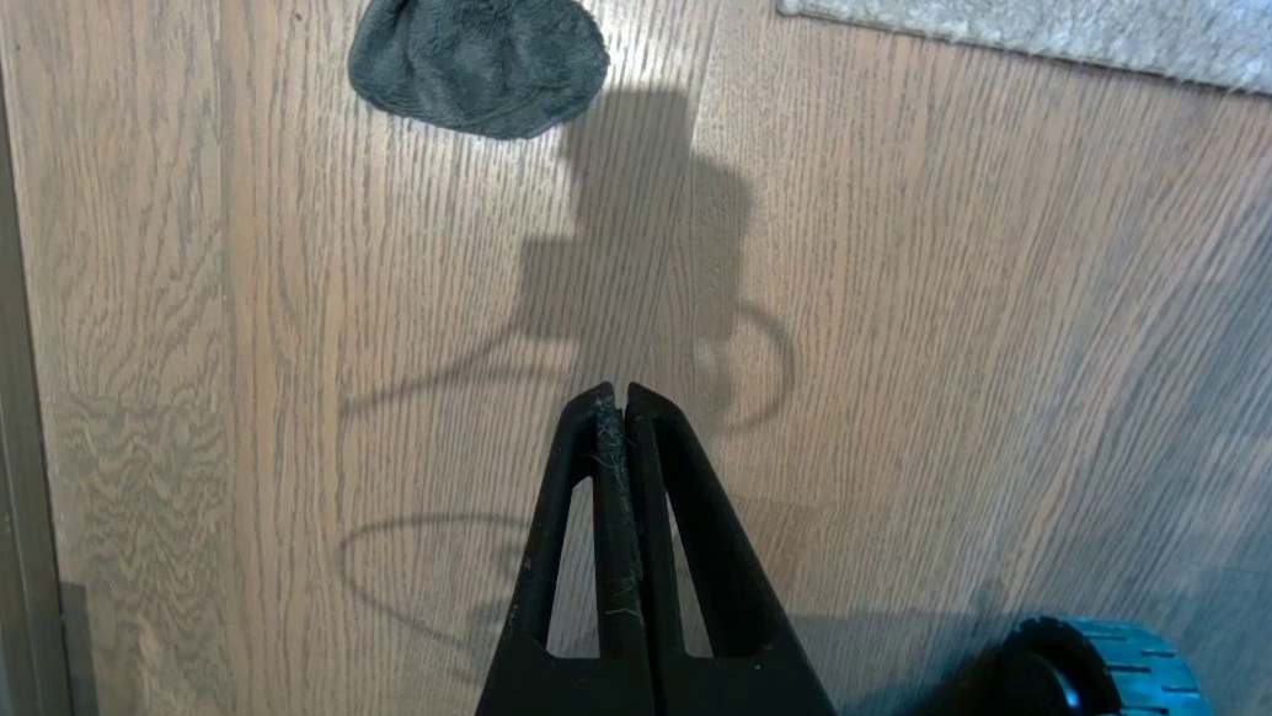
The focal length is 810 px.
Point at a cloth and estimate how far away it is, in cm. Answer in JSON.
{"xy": [476, 63], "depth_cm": 39.6}
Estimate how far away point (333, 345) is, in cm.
48.8
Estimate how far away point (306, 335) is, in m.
0.485
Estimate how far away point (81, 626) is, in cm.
58.0
